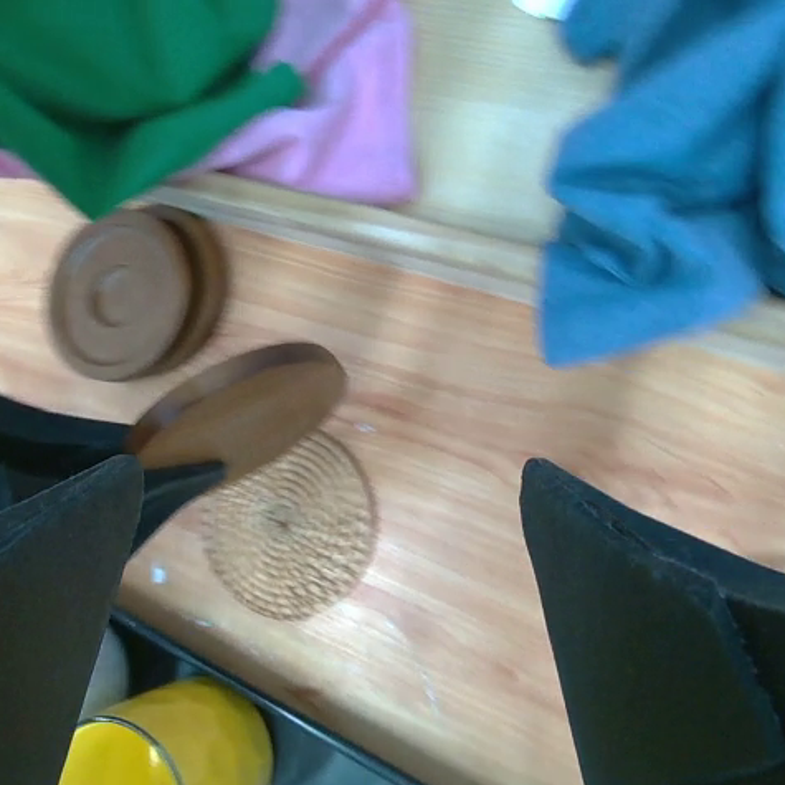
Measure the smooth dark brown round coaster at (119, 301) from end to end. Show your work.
Physical span: about 10.5 cm
Edge pixels: (91, 375), (148, 216)
Span in the image = sqrt((148 - 91)^2 + (375 - 216)^2) = 169 px
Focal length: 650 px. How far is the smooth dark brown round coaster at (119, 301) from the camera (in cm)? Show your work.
Depth = focal length * physical span / span in the image = 650 * 10.5 / 169 = 40.4 cm
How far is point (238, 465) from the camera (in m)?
0.308
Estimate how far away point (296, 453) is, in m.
0.366
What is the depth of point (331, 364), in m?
0.289
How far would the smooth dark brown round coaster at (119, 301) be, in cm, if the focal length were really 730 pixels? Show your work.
Depth = focal length * physical span / span in the image = 730 * 10.5 / 169 = 45.4 cm
